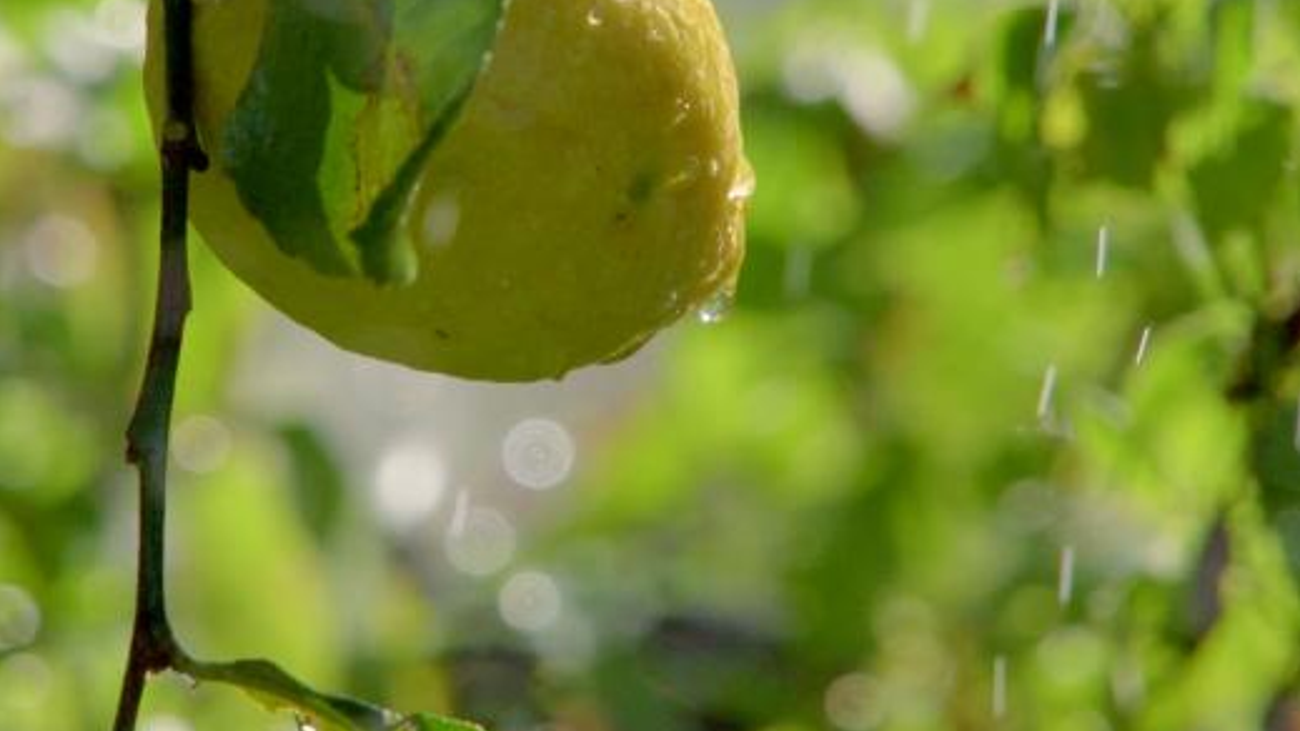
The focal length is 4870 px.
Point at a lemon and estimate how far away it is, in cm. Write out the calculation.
Pixel: (524, 156)
Edge pixels: (206, 239), (735, 96)
Span in the image = sqrt((735 - 206)^2 + (239 - 96)^2) = 548 px
Actual span ≈ 6.5 cm
Distance = focal length * actual span / span in the image = 4870 * 6.5 / 548 = 57.8 cm
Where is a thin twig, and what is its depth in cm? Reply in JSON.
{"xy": [176, 98], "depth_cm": 56.0}
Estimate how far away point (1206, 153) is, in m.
0.726
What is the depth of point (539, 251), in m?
0.577
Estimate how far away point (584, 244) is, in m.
0.580
